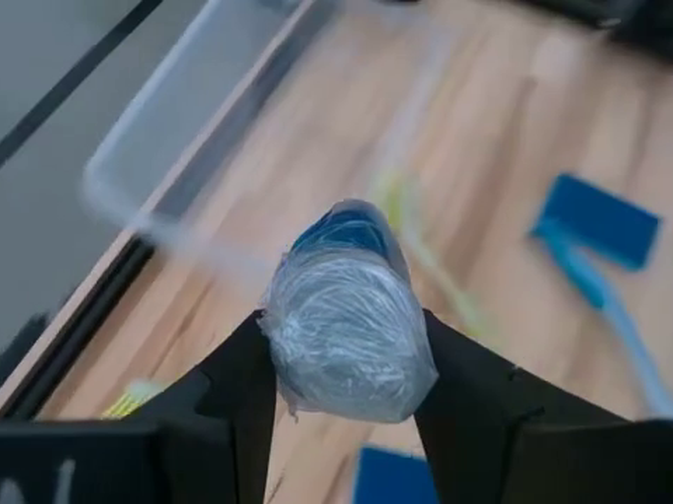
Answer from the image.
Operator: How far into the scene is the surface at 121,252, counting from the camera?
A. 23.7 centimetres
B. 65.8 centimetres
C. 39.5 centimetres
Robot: C
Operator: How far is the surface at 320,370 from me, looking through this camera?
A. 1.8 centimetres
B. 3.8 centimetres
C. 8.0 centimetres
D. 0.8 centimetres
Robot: C
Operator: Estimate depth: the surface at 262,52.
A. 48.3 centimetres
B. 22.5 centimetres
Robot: A
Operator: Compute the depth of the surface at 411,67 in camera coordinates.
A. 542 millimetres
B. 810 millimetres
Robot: A
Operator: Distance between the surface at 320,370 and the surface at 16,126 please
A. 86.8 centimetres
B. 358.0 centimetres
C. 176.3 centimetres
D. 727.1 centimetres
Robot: C
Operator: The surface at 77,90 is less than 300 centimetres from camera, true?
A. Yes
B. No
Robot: A
